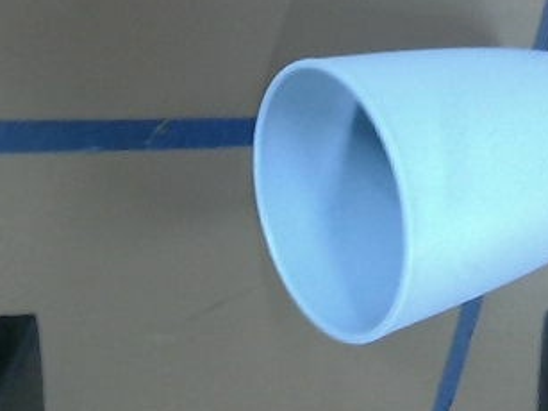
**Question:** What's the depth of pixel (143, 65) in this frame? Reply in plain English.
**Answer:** 23.6 centimetres.

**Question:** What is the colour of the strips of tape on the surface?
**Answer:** The strips of tape are dark blue.

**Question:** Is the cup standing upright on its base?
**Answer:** No, the cup is lying on its side.

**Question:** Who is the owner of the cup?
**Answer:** The photo does not show who owns the cup, so this cannot be determined.

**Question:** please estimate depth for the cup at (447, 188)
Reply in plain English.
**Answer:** Estimated at 20.5 centimetres.

